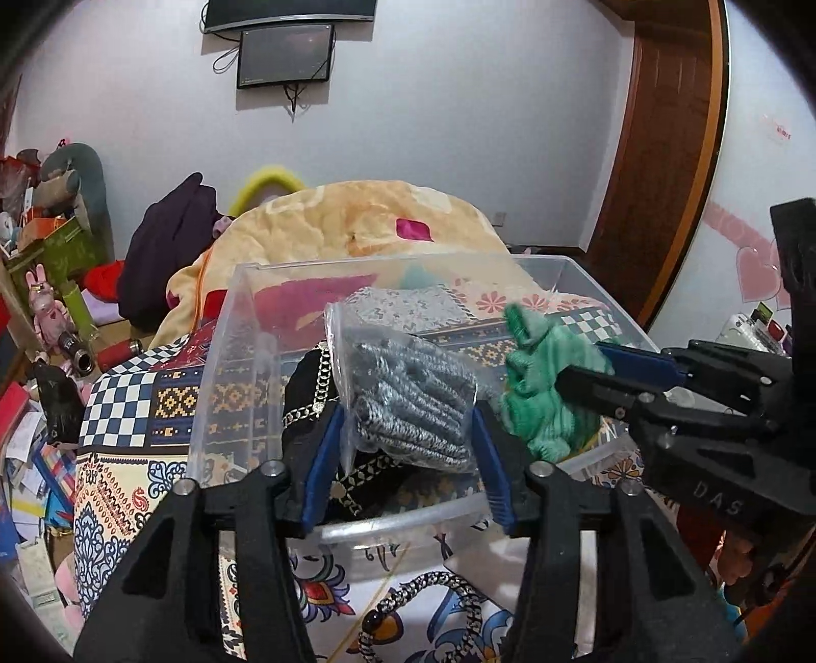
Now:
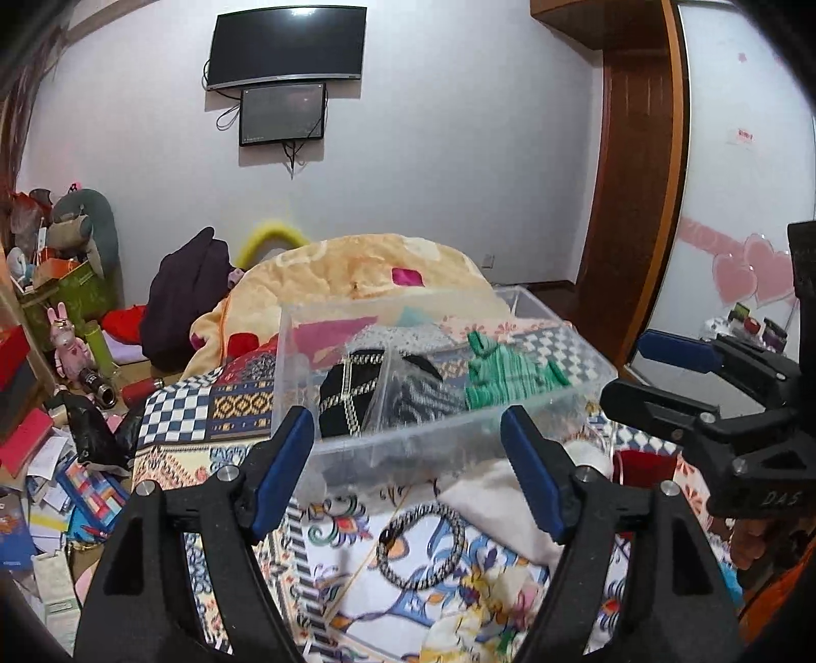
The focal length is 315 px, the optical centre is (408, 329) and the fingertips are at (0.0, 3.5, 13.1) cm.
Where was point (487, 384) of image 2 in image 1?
[536, 394]
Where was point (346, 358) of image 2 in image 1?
[328, 340]
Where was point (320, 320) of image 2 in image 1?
[301, 279]
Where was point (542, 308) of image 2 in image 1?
[592, 283]
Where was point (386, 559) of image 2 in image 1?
[370, 647]
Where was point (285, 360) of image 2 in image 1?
[231, 345]
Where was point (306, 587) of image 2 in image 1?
out of view
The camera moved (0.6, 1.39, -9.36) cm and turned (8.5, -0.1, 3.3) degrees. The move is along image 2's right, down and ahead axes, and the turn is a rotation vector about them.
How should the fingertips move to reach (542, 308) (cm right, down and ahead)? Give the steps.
Match in image 1: (592, 283)
Lens distortion: too large to triangulate
Depth ≈ 30.3 cm
Right of the camera ≈ 13.7 cm
Down from the camera ≈ -2.2 cm
From the fingertips = (right, down, depth) - fingertips = (13.7, -2.2, 30.3) - (0.0, 3.5, 13.1) = (13.7, -5.7, 17.2) cm
Between the fingers? no
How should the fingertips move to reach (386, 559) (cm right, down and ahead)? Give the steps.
Match in image 1: (370, 647)
Lens distortion: too large to triangulate
Depth ≈ 16.2 cm
Right of the camera ≈ -1.5 cm
Down from the camera ≈ 14.8 cm
From the fingertips = (right, down, depth) - fingertips = (-1.5, 14.8, 16.2) - (0.0, 3.5, 13.1) = (-1.5, 11.3, 3.1) cm
Between the fingers? no
